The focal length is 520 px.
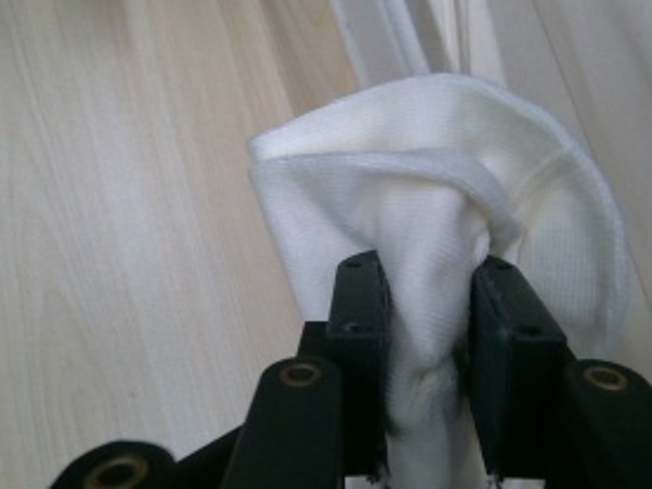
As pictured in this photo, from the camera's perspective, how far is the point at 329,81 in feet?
0.899

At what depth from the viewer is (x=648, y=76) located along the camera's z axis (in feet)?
0.635

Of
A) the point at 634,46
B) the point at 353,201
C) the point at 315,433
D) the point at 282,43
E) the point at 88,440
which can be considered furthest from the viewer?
the point at 282,43

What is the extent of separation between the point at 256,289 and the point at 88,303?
0.268ft

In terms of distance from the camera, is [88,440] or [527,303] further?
[88,440]

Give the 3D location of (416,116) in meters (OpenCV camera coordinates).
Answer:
(0.018, -0.025, 0.099)

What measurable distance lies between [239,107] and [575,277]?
0.215 meters

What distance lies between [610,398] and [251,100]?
24.6cm

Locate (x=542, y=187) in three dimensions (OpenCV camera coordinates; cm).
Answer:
(4.3, -1.1, 9.8)

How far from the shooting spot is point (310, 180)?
9.8 cm

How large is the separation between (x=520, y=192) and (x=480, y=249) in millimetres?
17

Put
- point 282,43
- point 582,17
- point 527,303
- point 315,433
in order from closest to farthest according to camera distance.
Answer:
point 315,433
point 527,303
point 582,17
point 282,43

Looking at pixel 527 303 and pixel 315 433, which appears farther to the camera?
pixel 527 303

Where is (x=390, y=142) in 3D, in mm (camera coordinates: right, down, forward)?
(13, -20, 101)

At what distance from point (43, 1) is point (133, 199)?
0.403 feet

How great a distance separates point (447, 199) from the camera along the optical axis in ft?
0.300

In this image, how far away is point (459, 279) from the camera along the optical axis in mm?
90

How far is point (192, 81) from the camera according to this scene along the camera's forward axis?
278 millimetres

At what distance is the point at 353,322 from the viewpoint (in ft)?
0.246

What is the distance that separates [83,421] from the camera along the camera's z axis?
0.251 meters

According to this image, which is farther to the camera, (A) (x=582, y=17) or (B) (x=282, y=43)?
(B) (x=282, y=43)

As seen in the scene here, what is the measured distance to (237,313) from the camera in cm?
25.6

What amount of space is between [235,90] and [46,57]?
0.101 meters
